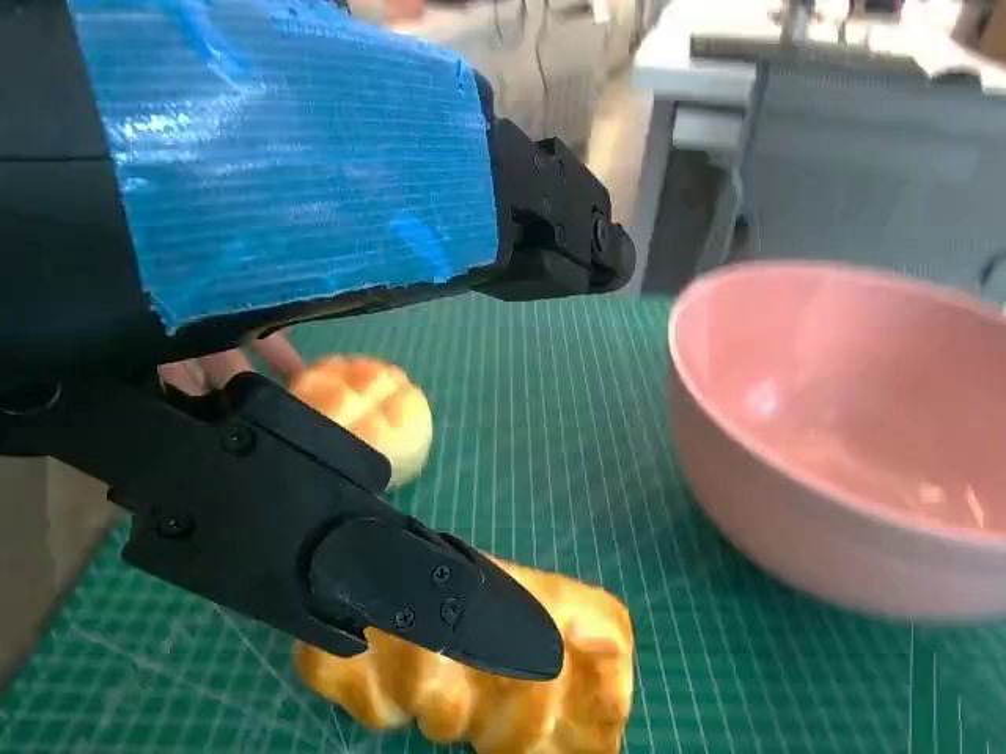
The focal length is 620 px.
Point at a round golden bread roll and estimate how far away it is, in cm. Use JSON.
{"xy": [365, 393], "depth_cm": 29.9}
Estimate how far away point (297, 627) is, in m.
0.083
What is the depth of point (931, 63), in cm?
118.0
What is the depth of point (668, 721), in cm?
22.3
